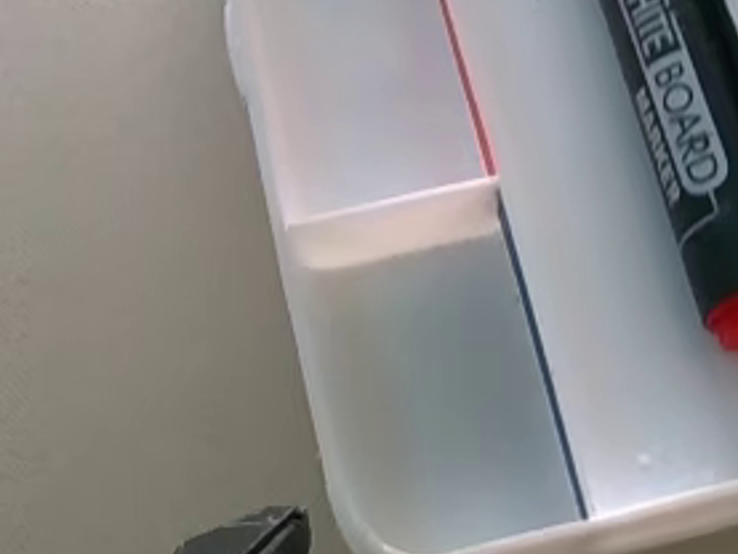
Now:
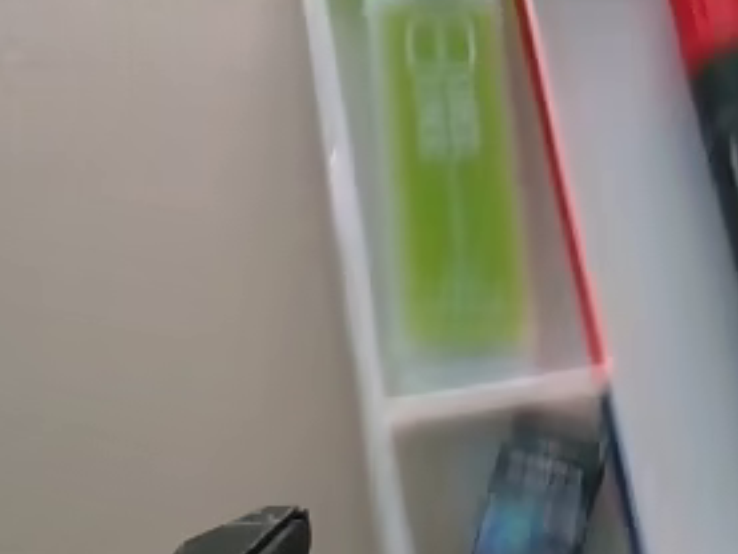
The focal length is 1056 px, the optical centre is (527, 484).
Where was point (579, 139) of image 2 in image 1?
out of view
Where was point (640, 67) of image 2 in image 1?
out of view
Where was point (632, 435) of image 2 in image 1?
[531, 238]
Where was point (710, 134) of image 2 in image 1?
out of view
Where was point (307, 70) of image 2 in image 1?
out of view
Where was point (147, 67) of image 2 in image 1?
out of view
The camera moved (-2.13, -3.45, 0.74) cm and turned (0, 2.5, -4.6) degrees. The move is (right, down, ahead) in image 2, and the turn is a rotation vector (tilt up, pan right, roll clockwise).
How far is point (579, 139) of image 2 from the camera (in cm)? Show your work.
Match in image 1: out of view, so can't triangulate
Estimated depth: about 19.4 cm
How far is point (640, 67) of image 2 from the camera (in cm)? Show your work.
Match in image 1: out of view, so can't triangulate
Estimated depth: about 19.9 cm
